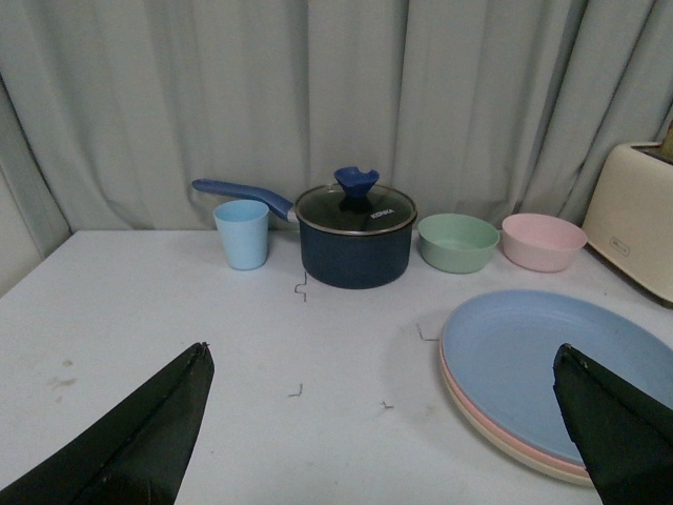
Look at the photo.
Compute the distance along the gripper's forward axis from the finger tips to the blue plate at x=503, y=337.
about 28.3 cm
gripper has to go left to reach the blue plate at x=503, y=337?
nope
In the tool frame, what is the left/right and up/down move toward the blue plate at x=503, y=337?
right by 17.8 cm and down by 24.0 cm
